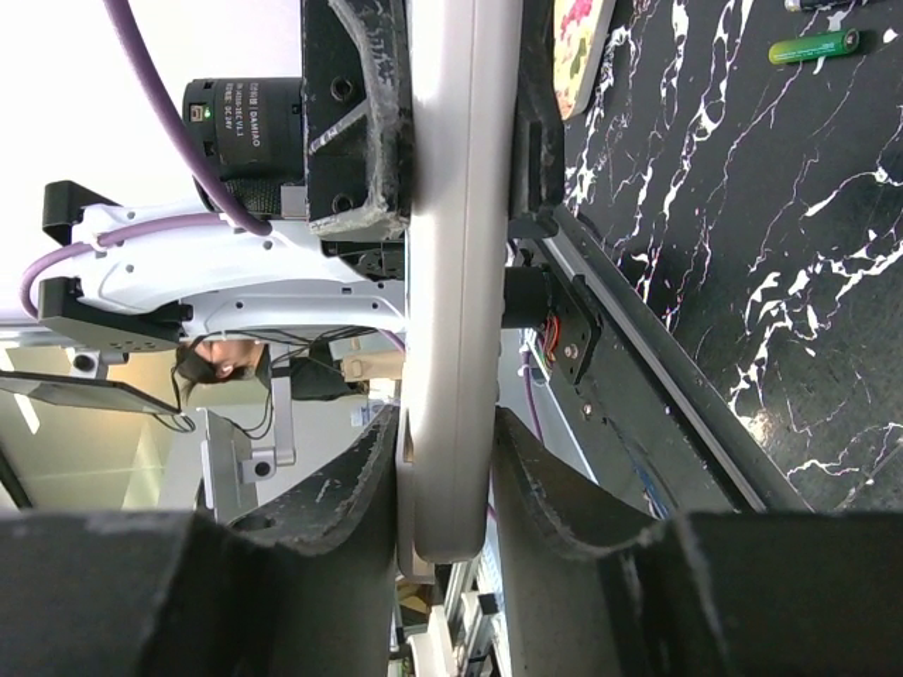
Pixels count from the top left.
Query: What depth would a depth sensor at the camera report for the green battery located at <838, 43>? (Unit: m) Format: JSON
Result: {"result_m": 0.25}
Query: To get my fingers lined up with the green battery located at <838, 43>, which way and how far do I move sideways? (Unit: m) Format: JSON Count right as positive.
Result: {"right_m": 0.17}
